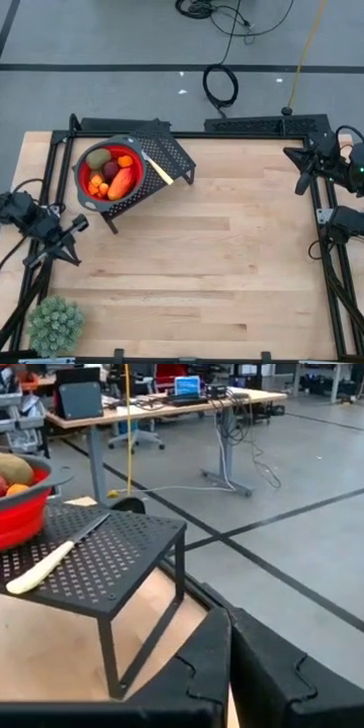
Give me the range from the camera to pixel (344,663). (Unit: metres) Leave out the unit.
1.58
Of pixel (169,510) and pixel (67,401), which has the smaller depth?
pixel (67,401)
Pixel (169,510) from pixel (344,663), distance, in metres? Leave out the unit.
1.80
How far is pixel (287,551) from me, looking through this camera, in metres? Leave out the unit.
2.42
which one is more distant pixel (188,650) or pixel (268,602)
pixel (268,602)
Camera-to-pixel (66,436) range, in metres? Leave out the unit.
4.83
